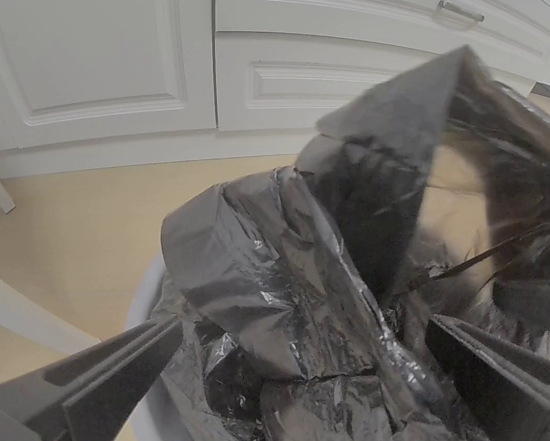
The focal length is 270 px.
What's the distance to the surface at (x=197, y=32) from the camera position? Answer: 319 mm.
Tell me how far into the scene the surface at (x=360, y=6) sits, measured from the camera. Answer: 307 mm.
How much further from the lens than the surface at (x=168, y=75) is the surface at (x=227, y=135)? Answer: 124 mm.
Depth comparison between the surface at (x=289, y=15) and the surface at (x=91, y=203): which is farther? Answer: The surface at (x=91, y=203).
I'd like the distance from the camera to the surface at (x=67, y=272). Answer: 380 mm.
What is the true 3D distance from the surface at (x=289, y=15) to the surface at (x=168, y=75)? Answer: 203 mm.
